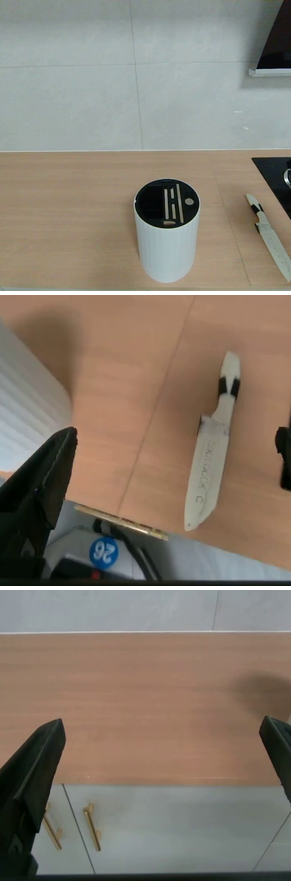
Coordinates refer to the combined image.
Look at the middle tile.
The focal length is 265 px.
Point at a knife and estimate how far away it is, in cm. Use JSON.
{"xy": [213, 448], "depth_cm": 37.2}
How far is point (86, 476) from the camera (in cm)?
38.7
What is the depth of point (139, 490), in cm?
37.3
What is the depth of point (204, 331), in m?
0.461
